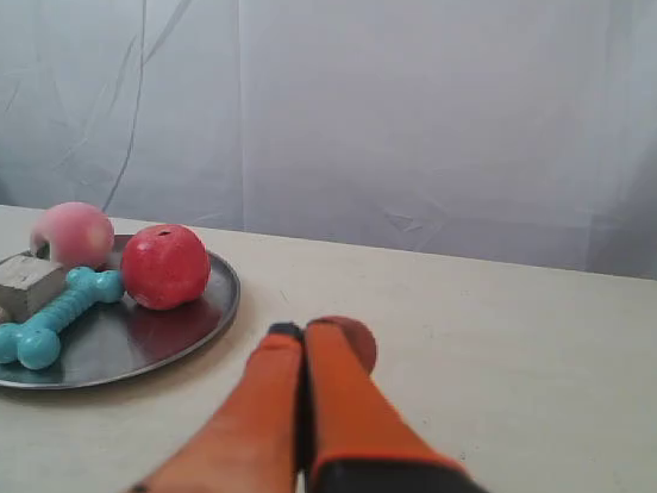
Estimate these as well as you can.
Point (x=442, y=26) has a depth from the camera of 27.0 inches.
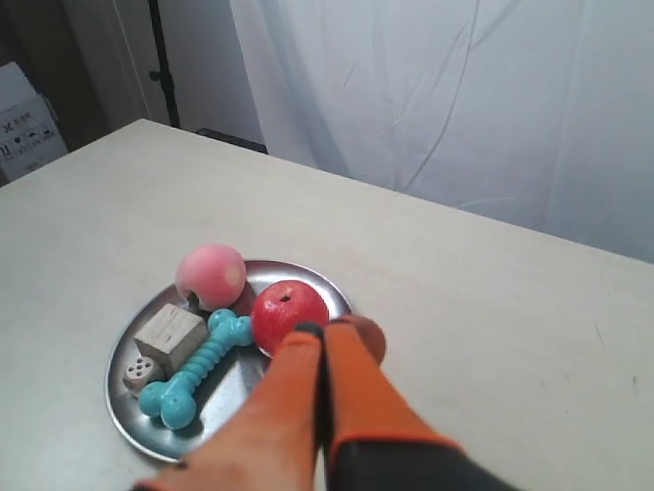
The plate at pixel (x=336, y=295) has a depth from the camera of 22.5 inches.
